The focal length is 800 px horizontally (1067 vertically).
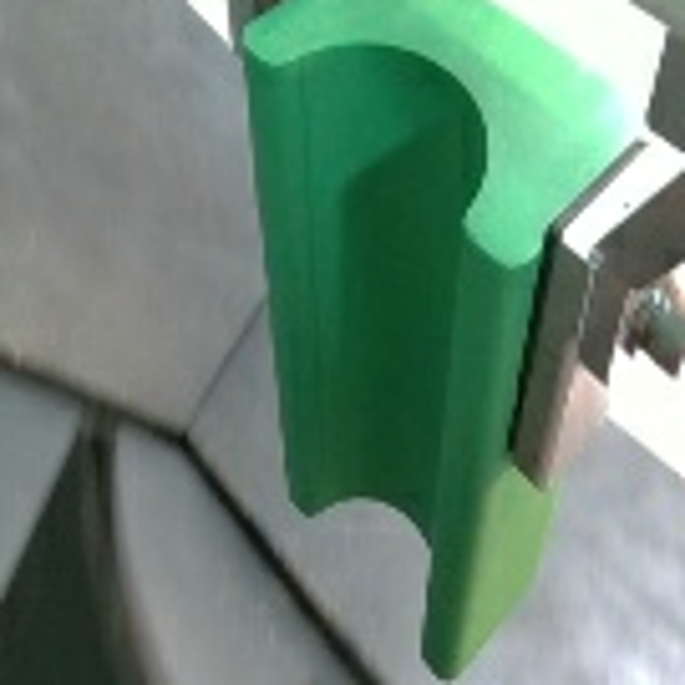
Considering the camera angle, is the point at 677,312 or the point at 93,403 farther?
the point at 93,403

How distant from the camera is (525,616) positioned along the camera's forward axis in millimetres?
357

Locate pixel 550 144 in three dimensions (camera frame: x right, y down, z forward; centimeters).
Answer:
(3.1, -2.2, 12.0)

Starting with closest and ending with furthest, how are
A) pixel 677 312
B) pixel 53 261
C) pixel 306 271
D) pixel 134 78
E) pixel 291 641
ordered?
pixel 677 312, pixel 306 271, pixel 291 641, pixel 53 261, pixel 134 78

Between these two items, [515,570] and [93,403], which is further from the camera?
[93,403]

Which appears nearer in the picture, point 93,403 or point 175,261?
point 93,403

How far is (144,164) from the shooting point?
17.34 inches

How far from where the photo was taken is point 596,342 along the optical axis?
0.364 feet

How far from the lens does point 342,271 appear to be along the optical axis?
16.4 cm

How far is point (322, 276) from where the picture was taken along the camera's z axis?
0.537ft

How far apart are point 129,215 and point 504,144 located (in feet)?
1.091

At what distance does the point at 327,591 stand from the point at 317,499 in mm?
177

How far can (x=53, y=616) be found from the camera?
12.3cm

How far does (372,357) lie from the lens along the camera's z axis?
0.178 metres

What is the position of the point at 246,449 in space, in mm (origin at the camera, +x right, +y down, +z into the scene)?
(-51, 44, 427)

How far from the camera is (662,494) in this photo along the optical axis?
16.12 inches

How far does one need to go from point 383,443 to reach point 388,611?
0.601 ft

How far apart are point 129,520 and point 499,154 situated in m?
0.246

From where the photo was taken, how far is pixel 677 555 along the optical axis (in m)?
0.382

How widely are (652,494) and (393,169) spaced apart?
314mm

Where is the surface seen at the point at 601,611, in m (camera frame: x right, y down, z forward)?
(0.121, 0.094, 0.360)

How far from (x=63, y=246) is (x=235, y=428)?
0.373ft

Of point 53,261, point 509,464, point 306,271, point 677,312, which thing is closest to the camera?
point 677,312
